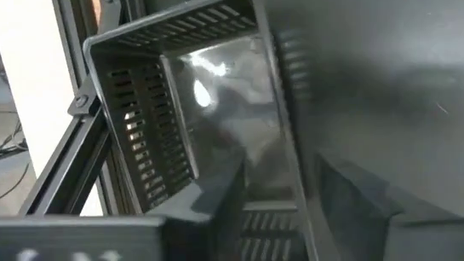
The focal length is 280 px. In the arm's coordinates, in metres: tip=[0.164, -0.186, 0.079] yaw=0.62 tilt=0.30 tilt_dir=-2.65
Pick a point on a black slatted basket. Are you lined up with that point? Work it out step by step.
Black slatted basket: at (195, 99)
Where the gripper would land: (307, 102)
Offset right in the picture ≈ -0.084 m
Offset up in the picture ≈ -0.004 m
Picture right, in the arm's axes = (cos(yaw), sin(yaw)) = (cos(0.62), sin(0.62)) = (0.814, 0.581)
Picture up, in the arm's axes = (-sin(yaw), cos(yaw)) = (-0.581, 0.814)
Move = offset right · picture right + offset up · picture up = -0.084 · (0.814, 0.581) + (-0.004) · (-0.581, 0.814) = (-0.066, -0.052) m
New position = tip + move = (0.164, -0.186) + (-0.066, -0.052) = (0.098, -0.238) m
Distance to move = √((-0.066)² + (-0.052)²) = 0.084 m
Lined up (within 0.02 m)? 0.084 ≥ 0.02, so no
